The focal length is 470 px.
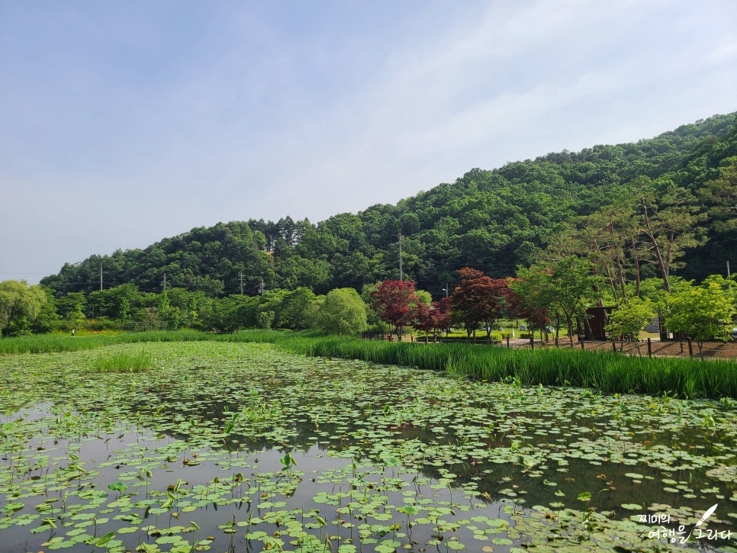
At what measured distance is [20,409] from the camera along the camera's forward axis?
8.45 metres

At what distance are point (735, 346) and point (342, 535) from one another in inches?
694

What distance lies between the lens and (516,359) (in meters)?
11.6

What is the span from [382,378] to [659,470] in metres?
7.76

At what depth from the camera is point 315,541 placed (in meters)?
3.38

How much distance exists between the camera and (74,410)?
823 centimetres

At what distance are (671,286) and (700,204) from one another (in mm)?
15922

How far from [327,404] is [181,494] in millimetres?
4448

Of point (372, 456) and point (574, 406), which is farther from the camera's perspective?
point (574, 406)

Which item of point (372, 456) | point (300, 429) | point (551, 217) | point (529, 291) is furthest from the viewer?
point (551, 217)

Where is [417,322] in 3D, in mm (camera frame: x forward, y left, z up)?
(25844, -2700, -2512)

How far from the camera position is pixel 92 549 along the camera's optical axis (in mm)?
3322

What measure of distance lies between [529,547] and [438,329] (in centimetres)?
2693

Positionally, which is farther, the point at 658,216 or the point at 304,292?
the point at 304,292

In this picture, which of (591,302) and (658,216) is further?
(658,216)

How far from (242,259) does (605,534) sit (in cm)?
6987

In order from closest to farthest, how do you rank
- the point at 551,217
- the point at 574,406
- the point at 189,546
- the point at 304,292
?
the point at 189,546 → the point at 574,406 → the point at 304,292 → the point at 551,217

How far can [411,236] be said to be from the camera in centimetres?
6159

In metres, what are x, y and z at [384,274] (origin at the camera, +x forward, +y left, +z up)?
(54.47, -1.90, 0.18)

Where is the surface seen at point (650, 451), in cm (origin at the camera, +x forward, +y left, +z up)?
(538, -322, -199)

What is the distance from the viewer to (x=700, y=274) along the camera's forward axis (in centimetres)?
3991

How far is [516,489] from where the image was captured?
171 inches

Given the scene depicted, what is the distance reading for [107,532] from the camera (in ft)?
11.8
